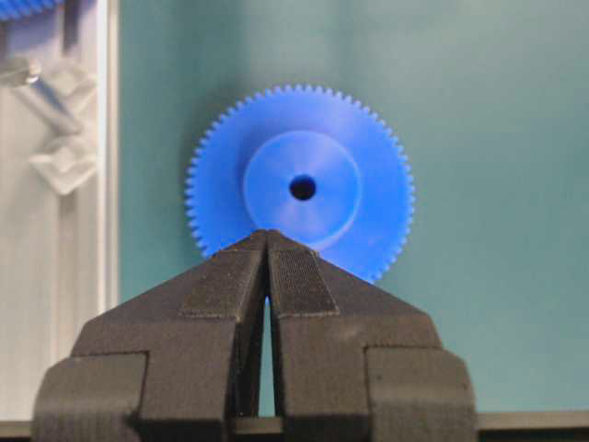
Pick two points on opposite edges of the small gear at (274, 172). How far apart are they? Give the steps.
Physical span ≈ 10.2 cm
Opposite edges: (191, 160), (412, 194)
Span in pixels = √((412 - 191)² + (194 - 160)²) = 224 px
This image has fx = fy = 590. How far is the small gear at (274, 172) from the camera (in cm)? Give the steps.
Depth = focal length · physical span / span in pixels = 590 · 10.2 / 224 = 26.9 cm
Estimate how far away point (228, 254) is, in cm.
13.7
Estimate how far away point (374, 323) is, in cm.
9.2
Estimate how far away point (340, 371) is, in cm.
8.2
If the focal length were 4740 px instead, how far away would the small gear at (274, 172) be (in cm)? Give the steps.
Depth = focal length · physical span / span in pixels = 4740 · 10.2 / 224 = 215.8 cm
